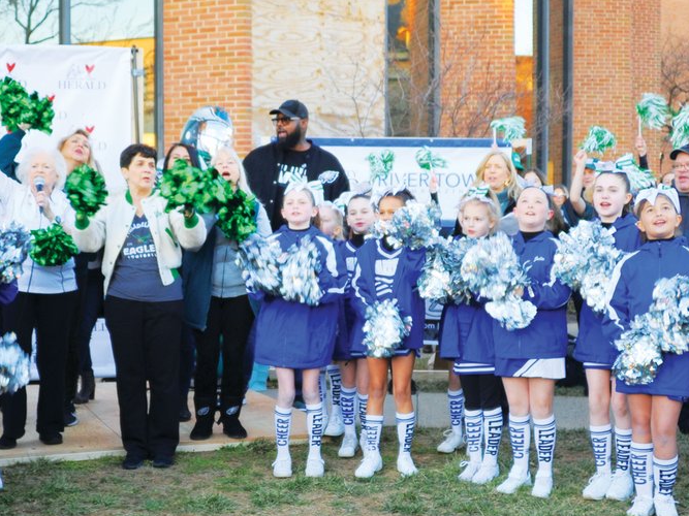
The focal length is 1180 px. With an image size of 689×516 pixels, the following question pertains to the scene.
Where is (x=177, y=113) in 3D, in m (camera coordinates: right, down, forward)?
(-1.97, -1.71, 13.76)

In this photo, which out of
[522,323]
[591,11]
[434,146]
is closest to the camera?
[522,323]

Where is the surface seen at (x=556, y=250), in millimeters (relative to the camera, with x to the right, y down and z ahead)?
(1217, -44, 6872)

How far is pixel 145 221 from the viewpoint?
7.48m

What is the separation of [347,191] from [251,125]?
498 cm

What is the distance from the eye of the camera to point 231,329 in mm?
8386

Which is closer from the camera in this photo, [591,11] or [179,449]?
[179,449]

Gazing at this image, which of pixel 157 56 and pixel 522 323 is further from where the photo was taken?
pixel 157 56

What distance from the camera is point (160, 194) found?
7.23 metres

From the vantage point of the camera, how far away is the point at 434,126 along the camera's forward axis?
1702cm

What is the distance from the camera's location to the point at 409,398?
24.5 feet

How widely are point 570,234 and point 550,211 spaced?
47 centimetres

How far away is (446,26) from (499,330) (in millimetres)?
11618

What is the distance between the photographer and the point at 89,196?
7019 millimetres

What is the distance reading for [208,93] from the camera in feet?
44.8

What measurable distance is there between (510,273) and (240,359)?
8.18 feet

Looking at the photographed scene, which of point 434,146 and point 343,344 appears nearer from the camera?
point 343,344

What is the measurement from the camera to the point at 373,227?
304 inches

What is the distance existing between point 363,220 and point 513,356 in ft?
5.09

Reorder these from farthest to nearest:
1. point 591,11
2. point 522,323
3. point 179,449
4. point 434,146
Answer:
point 591,11 → point 434,146 → point 179,449 → point 522,323

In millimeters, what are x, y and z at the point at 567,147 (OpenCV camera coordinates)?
(4182, -2088, 22435)

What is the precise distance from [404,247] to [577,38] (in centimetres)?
1587

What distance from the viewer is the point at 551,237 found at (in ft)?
22.9
